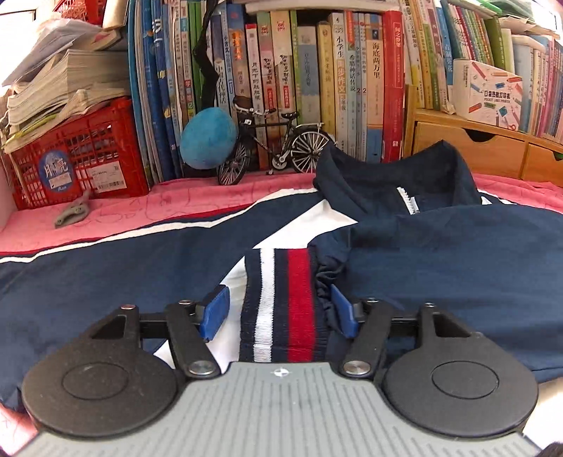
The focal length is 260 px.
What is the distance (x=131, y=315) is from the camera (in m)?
0.08

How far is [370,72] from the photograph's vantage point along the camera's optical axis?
0.971 ft

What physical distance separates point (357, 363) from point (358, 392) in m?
0.01

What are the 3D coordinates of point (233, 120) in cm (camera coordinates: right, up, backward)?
(-6.3, 14.2, -32.3)

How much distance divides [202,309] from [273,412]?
68 mm

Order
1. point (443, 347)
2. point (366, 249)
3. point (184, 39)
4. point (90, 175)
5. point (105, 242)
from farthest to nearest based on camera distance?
point (90, 175) → point (184, 39) → point (105, 242) → point (366, 249) → point (443, 347)

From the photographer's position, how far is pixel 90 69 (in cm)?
21.9

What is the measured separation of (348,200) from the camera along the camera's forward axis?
0.23 meters

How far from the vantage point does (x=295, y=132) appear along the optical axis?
1.078ft

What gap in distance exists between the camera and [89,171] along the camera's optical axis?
1.026 feet

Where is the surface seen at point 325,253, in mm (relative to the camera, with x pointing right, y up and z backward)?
(27, -16, -157)

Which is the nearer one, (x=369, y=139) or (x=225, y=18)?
(x=225, y=18)

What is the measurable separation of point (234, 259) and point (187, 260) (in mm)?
37

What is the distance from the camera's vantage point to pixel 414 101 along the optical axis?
28.6 cm

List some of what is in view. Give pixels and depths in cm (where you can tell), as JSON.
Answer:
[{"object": "red crate", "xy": [77, 158], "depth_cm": 30.1}, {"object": "blue ball", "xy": [208, 137], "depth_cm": 28.1}, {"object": "striped cuff", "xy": [282, 299]}, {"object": "pink cloth", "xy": [141, 214], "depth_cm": 27.9}, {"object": "model bicycle", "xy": [274, 148], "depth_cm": 34.0}]

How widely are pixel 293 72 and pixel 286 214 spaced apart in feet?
0.68

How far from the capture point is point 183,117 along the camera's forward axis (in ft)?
0.98

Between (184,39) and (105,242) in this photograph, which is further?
(184,39)
